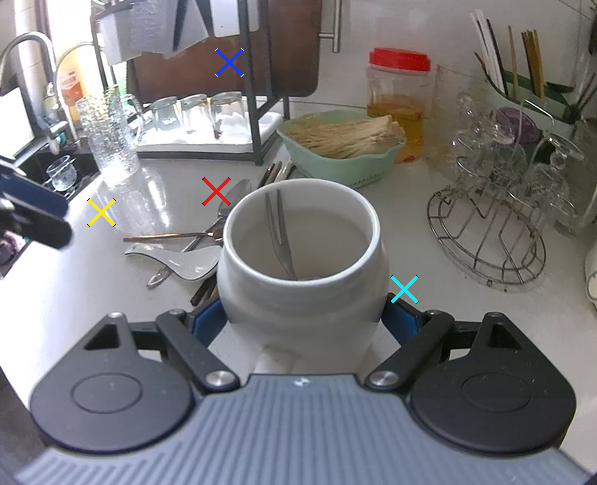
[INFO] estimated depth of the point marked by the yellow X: 33.4 centimeters
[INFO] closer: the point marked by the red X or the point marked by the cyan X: the point marked by the cyan X
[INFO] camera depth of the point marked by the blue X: 37.1 centimeters
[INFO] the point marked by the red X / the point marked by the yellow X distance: 18.7 centimeters
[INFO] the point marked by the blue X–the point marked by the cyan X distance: 41.5 centimeters
